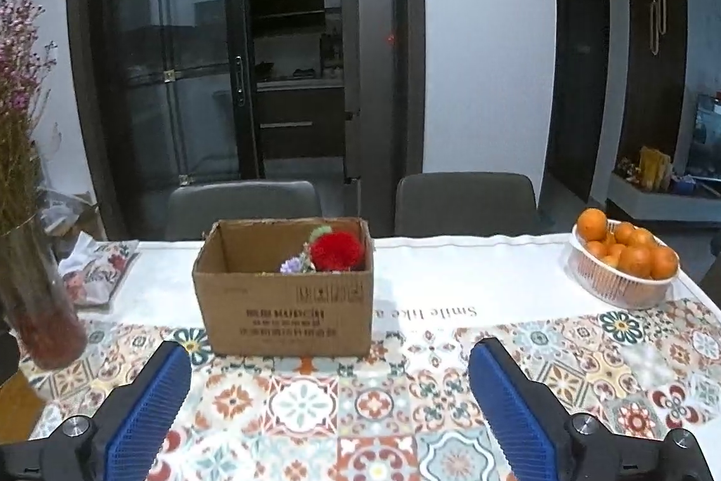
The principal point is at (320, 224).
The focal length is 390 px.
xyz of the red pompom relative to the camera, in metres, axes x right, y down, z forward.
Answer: (0.014, 0.019, 0.557)
